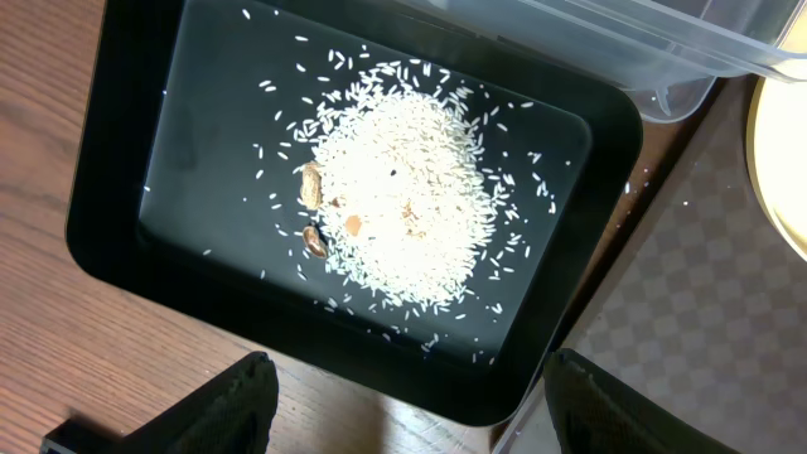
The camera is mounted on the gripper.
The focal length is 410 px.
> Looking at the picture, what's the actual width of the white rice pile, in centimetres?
9 centimeters
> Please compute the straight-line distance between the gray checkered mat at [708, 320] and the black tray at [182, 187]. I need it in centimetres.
33 centimeters
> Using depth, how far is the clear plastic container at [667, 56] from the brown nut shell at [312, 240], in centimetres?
20 centimeters
